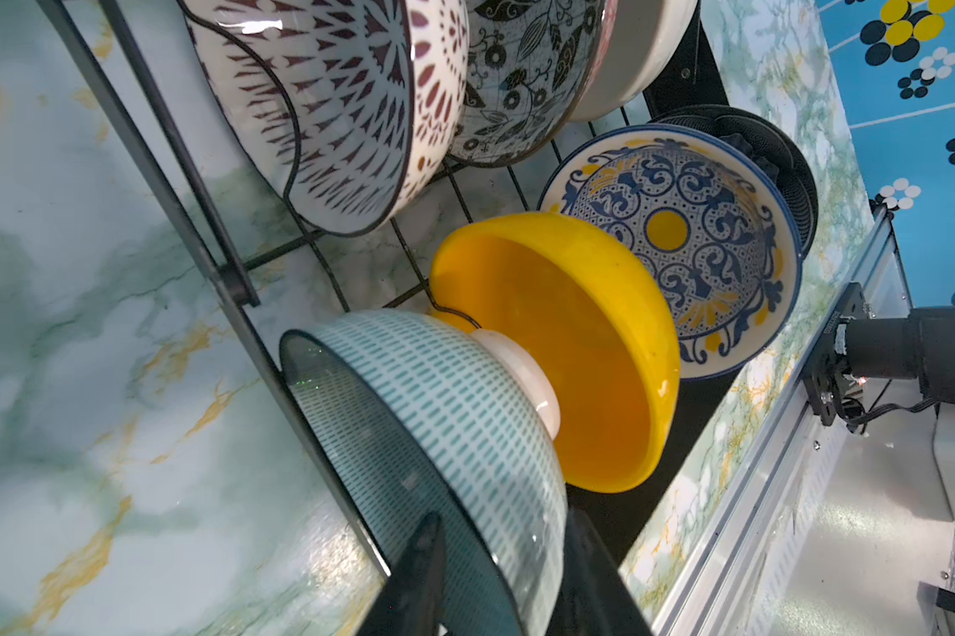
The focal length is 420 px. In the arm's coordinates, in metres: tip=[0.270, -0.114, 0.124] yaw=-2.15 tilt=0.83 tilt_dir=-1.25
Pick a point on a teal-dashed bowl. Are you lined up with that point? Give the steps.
Teal-dashed bowl: pixel (429, 410)
Going straight down, the gripper lands at: (496, 535)
Offset right in the picture ≈ -0.013 m
Offset up in the picture ≈ 0.026 m
Picture right, in the arm's axes = (cos(yaw), sin(yaw)) = (cos(-2.15), sin(-2.15)) = (-0.547, -0.837)
Picture up, in the arm's axes = (-sin(yaw), cos(yaw)) = (0.837, -0.547)
Move = offset right · picture right + offset up · picture up = -0.013 · (-0.547, -0.837) + 0.026 · (0.837, -0.547) = (0.029, -0.003) m
Goal = tip + move = (0.270, -0.114) + (0.029, -0.003) = (0.299, -0.117) m
Distance to move = √(0.029² + (-0.003)²) = 0.029 m
Lined up (within 0.02 m)? 0.029 ≥ 0.02, so no
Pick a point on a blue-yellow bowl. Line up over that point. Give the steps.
Blue-yellow bowl: pixel (716, 247)
Going straight down, the gripper lands at: (496, 535)
Offset right in the picture ≈ 0.162 m
Offset up in the picture ≈ 0.093 m
Picture right, in the arm's axes = (cos(yaw), sin(yaw)) = (cos(-2.15), sin(-2.15)) = (-0.547, -0.837)
Picture up, in the arm's axes = (-sin(yaw), cos(yaw)) = (0.837, -0.547)
Move = offset right · picture right + offset up · picture up = 0.162 · (-0.547, -0.837) + 0.093 · (0.837, -0.547) = (-0.011, -0.186) m
Goal = tip + move = (0.270, -0.114) + (-0.011, -0.186) = (0.259, -0.300) m
Distance to move = √((-0.011)² + (-0.186)²) = 0.186 m
Lined up before moving (within 0.02 m)? 0.186 ≥ 0.02, so no
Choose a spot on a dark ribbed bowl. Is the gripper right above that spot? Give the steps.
Dark ribbed bowl: pixel (788, 157)
Going straight down, the gripper lands at: (496, 535)
Offset right in the picture ≈ 0.175 m
Offset up in the picture ≈ 0.130 m
Picture right, in the arm's axes = (cos(yaw), sin(yaw)) = (cos(-2.15), sin(-2.15)) = (-0.547, -0.837)
Picture up, in the arm's axes = (-sin(yaw), cos(yaw)) = (0.837, -0.547)
Move = offset right · picture right + offset up · picture up = 0.175 · (-0.547, -0.837) + 0.130 · (0.837, -0.547) = (0.013, -0.218) m
Goal = tip + move = (0.270, -0.114) + (0.013, -0.218) = (0.283, -0.332) m
Distance to move = √(0.013² + (-0.218)²) = 0.218 m
Lined up (within 0.02 m)? 0.218 ≥ 0.02, so no
